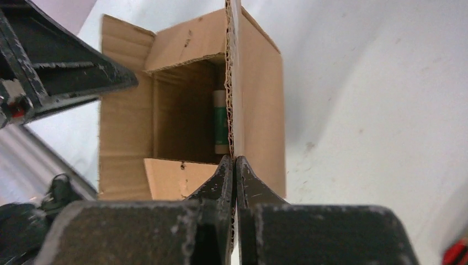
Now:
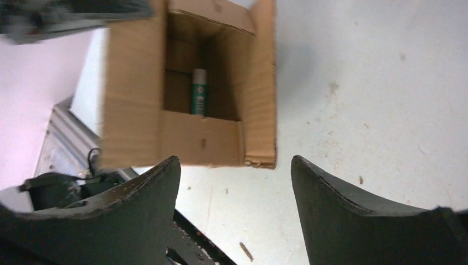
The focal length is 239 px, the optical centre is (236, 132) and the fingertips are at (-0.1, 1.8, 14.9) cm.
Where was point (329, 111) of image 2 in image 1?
[305, 164]
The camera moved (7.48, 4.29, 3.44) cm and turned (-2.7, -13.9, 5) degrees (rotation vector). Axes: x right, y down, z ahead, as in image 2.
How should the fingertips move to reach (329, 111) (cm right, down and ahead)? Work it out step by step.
Match in image 1: (305, 164)
Lens distortion: small
With the camera's turn undone = (305, 164) rotated by (2.7, 13.9, -5) degrees = (376, 146)
Parallax in x = 376 - 329 = 47 px
Pixels from centre = 376 - 236 = 140 px
Depth = (focal length * move right - pixels from centre * move ahead) / parallax = (239 * 7.48 - 140 * 3.44) / 47 = (1787.72 - 481.6) / 47 = 1306.12 / 47 = 27.8 cm
Right of the camera ~ 11.0 cm
Down from the camera ~ -2.5 cm
Offset = (right, down, depth) - fingertips = (11.0, -2.5, 27.8) - (-0.1, 1.8, 14.9) = (11.1, -4.3, 12.9) cm
Is that point where the fingertips would close? no
